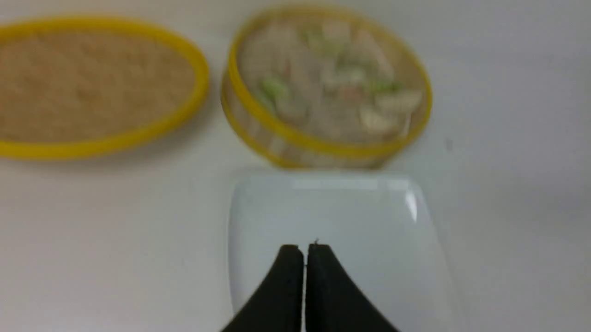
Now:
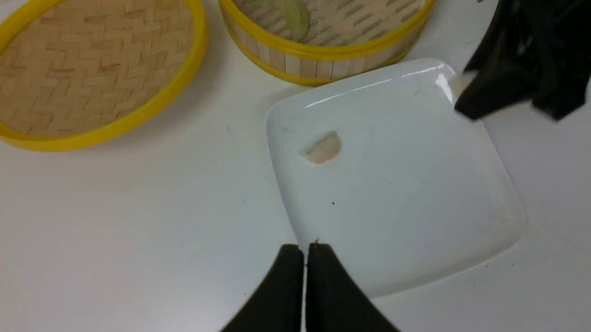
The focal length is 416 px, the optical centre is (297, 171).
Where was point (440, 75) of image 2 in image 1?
[409, 191]
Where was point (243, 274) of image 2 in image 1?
out of view
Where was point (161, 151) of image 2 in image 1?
[109, 190]
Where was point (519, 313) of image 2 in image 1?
out of view
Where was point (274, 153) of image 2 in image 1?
[234, 225]
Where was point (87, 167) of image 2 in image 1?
[16, 183]
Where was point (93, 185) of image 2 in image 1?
[15, 206]
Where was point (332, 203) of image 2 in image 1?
hidden
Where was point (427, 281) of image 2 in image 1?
out of view
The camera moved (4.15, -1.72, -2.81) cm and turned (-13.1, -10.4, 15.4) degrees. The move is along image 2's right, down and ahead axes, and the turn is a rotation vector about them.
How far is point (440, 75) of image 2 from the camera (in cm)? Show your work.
In image 1: (409, 191)
Lens distortion: small
Corrected for the turn = (409, 191) rotated by (13.1, 10.4, -15.4) degrees = (486, 49)
Parallax in x = 486 - 440 = 46 px
Pixels from centre = 486 - 297 = 189 px
Depth = (focal length * move right - pixels from centre * move ahead) / parallax = (416 * 4.15 - 189 * (-2.81)) / 46 = (1726.4 - (-531.09)) / 46 = 2257.49 / 46 = 49.1 cm
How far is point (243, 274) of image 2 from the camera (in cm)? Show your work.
In image 1: out of view, so can't triangulate
Depth ~ 42.7 cm
